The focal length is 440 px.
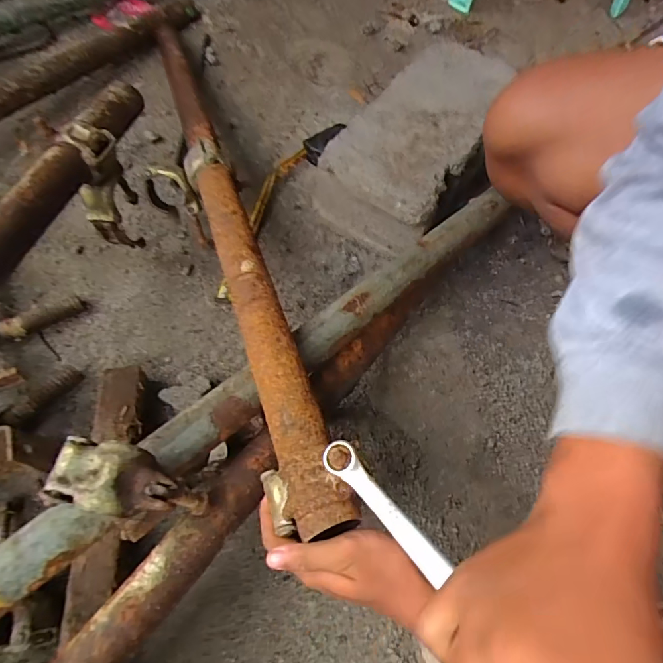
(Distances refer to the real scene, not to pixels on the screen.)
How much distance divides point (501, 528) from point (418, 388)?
0.188 metres

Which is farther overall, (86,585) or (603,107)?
(86,585)

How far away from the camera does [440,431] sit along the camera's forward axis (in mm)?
565

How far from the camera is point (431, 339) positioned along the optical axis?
0.624m

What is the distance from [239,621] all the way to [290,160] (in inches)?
26.85

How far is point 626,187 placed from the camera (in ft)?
0.867

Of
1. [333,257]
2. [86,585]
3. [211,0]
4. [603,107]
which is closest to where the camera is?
[603,107]

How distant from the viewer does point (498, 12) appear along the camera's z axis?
3.597ft

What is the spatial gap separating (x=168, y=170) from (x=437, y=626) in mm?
590

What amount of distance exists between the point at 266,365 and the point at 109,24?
974mm

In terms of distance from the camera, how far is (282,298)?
0.654 meters

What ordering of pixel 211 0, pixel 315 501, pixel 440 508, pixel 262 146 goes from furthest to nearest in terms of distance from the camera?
1. pixel 211 0
2. pixel 262 146
3. pixel 440 508
4. pixel 315 501

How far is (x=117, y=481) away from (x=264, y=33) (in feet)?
3.308

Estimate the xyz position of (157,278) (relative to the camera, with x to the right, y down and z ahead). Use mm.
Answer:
(-262, -80, 666)

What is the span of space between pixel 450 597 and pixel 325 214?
0.582 m

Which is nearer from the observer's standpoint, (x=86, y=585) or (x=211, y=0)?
(x=86, y=585)

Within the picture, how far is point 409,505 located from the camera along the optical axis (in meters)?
0.520

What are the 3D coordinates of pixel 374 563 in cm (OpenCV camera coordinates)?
(3.0, 16.2, 30.8)

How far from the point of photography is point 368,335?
0.536 meters

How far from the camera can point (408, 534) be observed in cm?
28.4

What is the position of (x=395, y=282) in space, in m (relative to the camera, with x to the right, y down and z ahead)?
(0.076, -0.059, 0.528)

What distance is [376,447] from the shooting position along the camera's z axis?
550 mm
